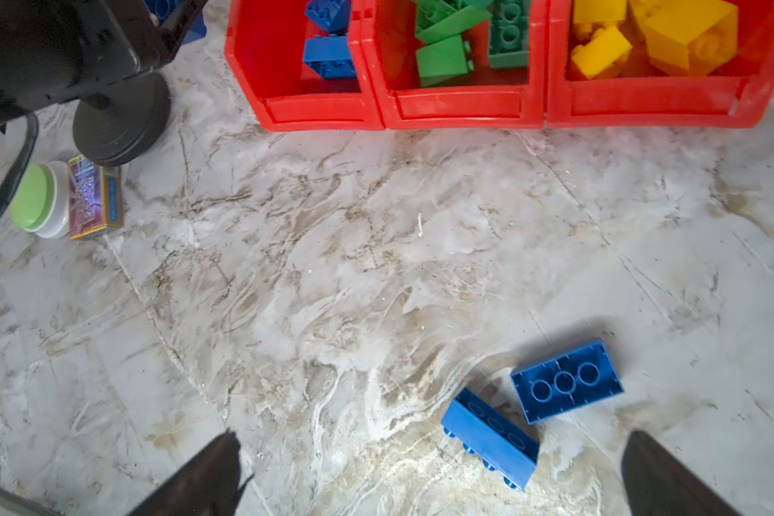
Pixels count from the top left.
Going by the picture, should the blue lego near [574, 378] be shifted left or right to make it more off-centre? right
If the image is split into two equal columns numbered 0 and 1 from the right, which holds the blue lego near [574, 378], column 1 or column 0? column 0
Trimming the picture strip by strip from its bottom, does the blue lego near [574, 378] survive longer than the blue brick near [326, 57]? no
